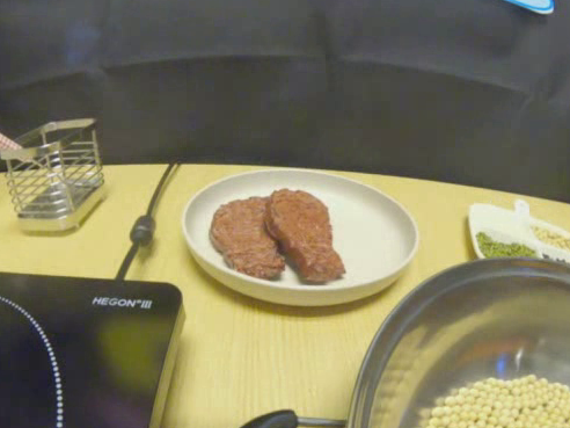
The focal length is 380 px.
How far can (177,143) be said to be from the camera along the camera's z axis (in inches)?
21.16

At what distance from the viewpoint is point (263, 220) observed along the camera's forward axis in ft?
1.130

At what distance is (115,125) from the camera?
0.510 meters

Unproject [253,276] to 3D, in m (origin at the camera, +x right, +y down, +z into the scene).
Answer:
(-0.024, 0.053, 0.274)

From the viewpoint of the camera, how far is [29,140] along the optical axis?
350mm

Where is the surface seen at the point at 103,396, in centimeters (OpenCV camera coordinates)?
(-8.4, 8.7, 13.3)

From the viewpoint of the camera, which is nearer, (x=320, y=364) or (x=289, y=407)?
(x=289, y=407)

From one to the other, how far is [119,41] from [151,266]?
0.379 meters

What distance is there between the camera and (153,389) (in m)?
0.142

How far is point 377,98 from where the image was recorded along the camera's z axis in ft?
1.684

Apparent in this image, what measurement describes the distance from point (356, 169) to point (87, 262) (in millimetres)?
414

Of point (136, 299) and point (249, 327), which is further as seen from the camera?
point (249, 327)

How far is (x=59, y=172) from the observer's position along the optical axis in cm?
33.5

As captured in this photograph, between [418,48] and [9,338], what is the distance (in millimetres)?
584

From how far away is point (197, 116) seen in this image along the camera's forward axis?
0.518 m

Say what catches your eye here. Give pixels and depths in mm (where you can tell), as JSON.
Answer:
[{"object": "wire holder", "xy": [58, 175]}, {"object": "steel pot", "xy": [552, 338], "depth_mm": 203}]

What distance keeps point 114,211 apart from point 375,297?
304mm

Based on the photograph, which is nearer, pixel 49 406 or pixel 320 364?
pixel 49 406
